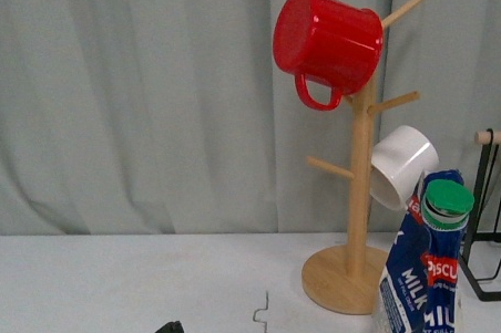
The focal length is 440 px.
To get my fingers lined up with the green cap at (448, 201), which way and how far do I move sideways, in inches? right by 2.8 in
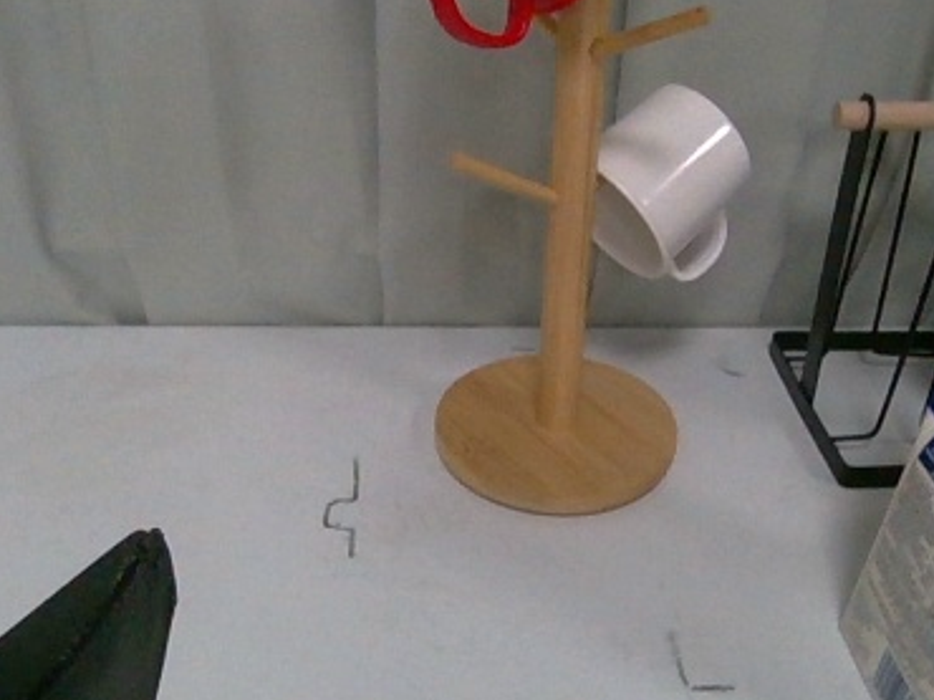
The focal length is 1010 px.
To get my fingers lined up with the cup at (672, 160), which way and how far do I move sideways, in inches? right by 3.2 in
